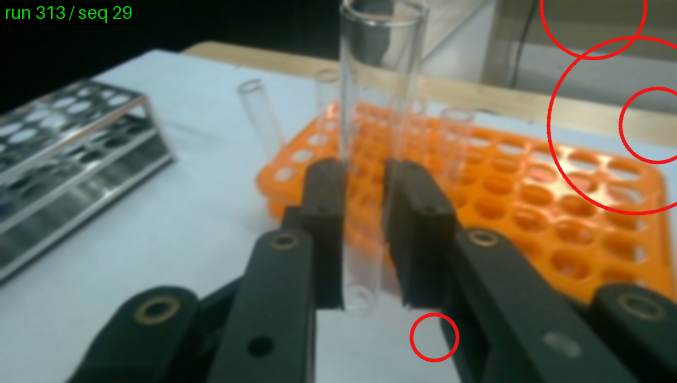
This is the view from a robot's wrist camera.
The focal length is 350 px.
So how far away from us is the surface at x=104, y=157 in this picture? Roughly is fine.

0.29 m.

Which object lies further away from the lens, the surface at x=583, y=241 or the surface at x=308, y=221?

The farther one is the surface at x=583, y=241.

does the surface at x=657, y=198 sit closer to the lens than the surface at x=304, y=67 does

Yes.

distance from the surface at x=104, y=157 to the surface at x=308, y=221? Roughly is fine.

About 0.29 m apart.

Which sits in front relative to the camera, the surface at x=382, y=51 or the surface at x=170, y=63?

The surface at x=382, y=51 is closer.

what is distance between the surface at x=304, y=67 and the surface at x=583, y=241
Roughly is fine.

Looks like 0.45 m.

